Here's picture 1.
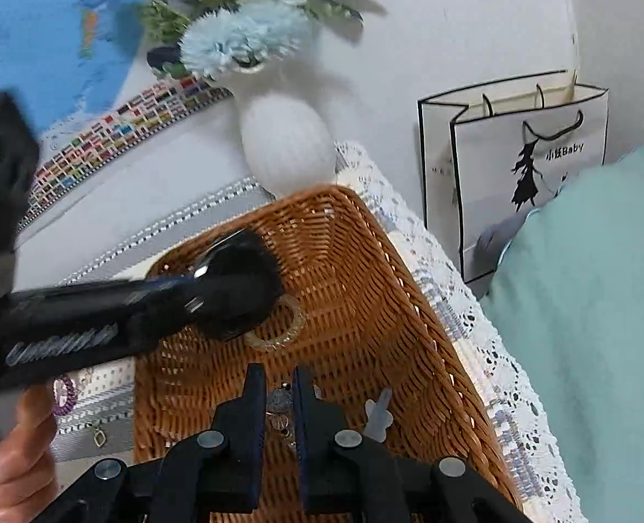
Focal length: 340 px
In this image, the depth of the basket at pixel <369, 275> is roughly 0.227 meters.
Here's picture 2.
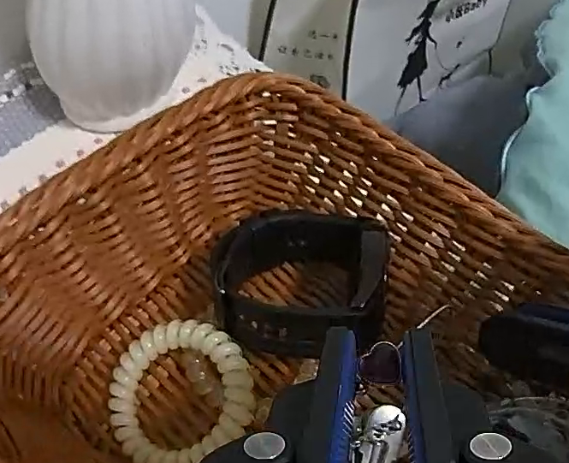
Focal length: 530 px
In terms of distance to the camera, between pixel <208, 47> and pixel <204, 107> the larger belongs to pixel <208, 47>.
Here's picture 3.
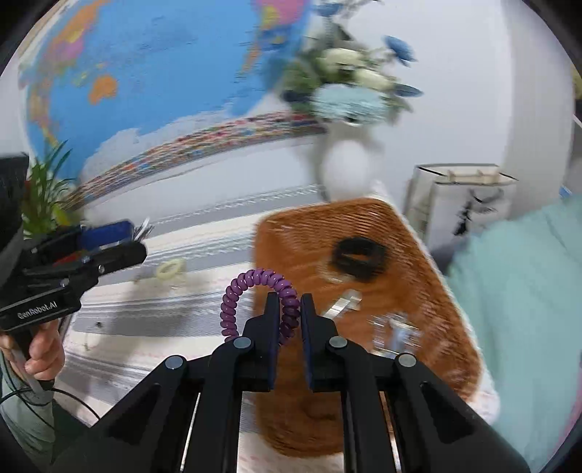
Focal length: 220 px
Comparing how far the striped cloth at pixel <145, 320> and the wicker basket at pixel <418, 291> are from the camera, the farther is the striped cloth.
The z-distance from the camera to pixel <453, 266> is 0.261 meters.
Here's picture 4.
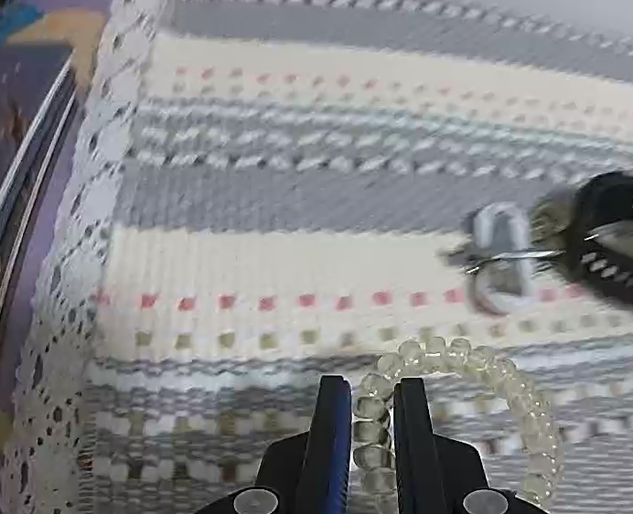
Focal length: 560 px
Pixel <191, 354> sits 0.167 meters from the camera.
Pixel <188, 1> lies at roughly 0.278 meters from the camera.
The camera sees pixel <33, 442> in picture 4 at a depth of 0.141 meters.
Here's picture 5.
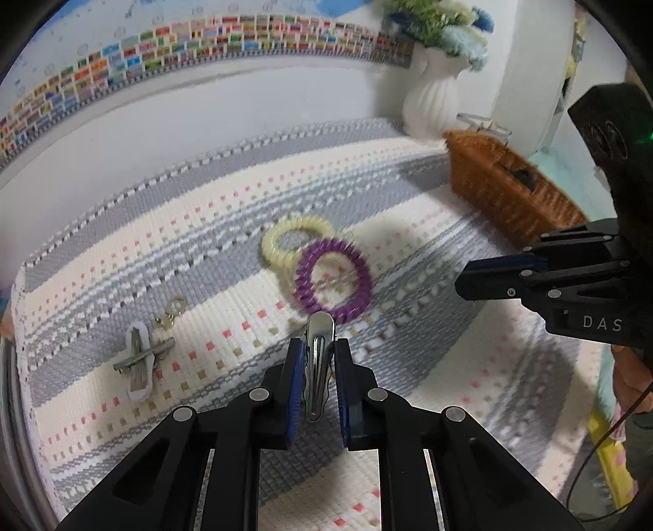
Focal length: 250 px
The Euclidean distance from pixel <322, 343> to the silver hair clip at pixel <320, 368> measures 0.012 meters.
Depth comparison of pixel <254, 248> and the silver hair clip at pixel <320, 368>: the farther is pixel <254, 248>.
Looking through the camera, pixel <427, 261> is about 0.190 meters away.
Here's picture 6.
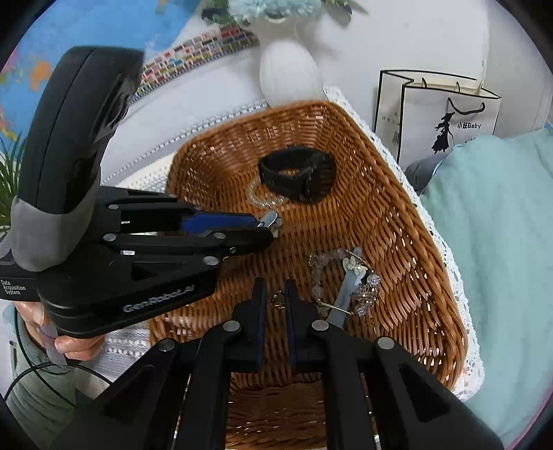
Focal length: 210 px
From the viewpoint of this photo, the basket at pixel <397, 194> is 0.127 meters away.
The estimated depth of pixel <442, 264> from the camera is 0.097 meters.
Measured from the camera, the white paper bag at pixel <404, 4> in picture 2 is 0.416 meters away.
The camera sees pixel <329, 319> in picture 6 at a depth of 0.132 meters.
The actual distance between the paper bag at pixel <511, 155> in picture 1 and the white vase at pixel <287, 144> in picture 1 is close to 0.300 meters.
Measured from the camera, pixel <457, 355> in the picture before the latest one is 0.143 meters away.
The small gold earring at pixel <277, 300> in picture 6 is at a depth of 0.156 meters.
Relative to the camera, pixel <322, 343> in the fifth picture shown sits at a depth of 0.121 meters.
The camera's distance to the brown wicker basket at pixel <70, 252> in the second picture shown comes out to 0.184 meters.
